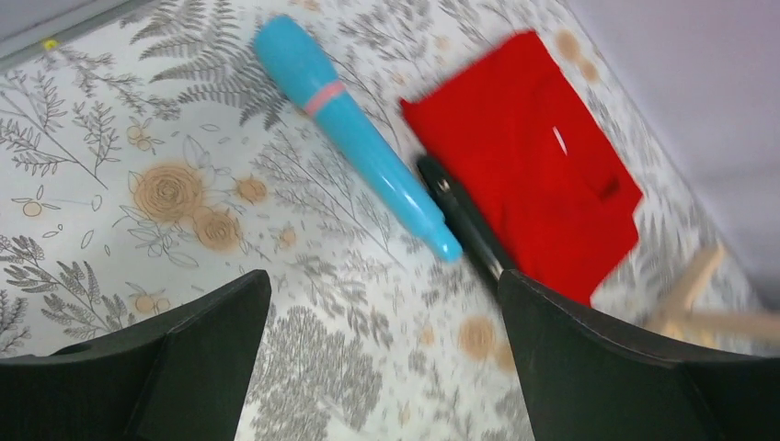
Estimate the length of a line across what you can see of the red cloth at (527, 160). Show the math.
Actual size ≈ 24.3 cm
Opposite edges: (466, 70), (606, 275)
Size in pixels = √((606 - 466)² + (275 - 70)²) = 248 px
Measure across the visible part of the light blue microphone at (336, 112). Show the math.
Actual size ≈ 23.4 cm
Opposite edges: (265, 25), (456, 259)
Size in pixels = √((456 - 265)² + (259 - 25)²) = 302 px
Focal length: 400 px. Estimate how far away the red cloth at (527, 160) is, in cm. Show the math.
Distance from the camera = focal length · actual size / size in pixels = 400 · 24.3 / 248 = 39.2 cm
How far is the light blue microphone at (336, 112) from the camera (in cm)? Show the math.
Distance from the camera = focal length · actual size / size in pixels = 400 · 23.4 / 302 = 31.0 cm
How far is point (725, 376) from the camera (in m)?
0.050
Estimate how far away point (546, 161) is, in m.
0.390
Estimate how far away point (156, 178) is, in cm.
27.7
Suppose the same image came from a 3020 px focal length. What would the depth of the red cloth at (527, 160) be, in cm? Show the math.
Distance from the camera = focal length · actual size / size in pixels = 3020 · 24.3 / 248 = 295.9 cm
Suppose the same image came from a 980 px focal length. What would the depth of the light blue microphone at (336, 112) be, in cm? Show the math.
Distance from the camera = focal length · actual size / size in pixels = 980 · 23.4 / 302 = 75.9 cm
